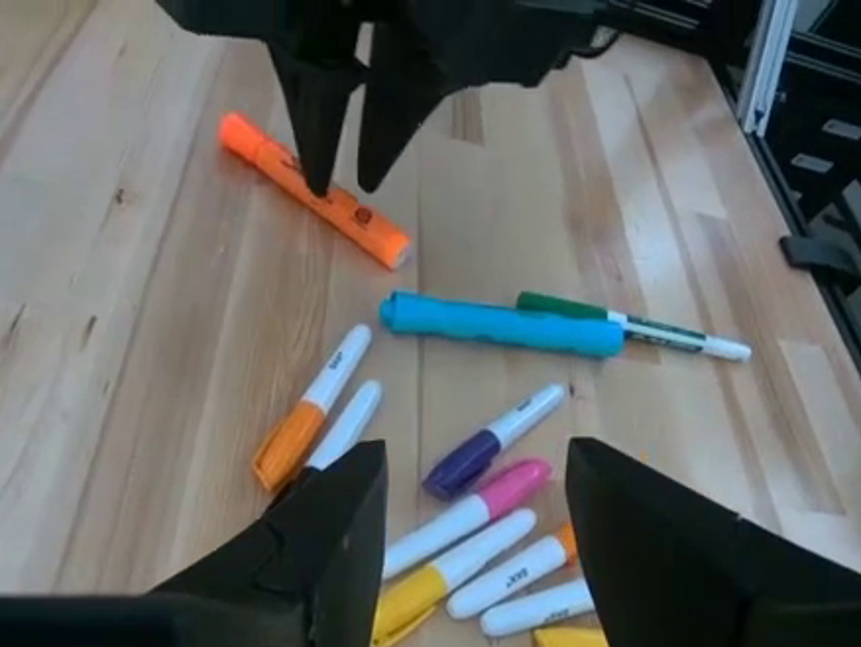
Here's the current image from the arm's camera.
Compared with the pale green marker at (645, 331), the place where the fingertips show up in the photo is lower.
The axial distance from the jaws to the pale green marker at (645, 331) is 22.4 cm.
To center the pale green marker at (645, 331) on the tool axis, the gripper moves 10.5 cm to the right and 4.5 cm down.
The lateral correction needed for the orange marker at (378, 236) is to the left.
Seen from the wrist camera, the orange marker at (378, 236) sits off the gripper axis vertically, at 0.5 cm up.
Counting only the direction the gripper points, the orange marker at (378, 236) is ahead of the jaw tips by 21.7 cm.
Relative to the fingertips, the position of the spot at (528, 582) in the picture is lower.
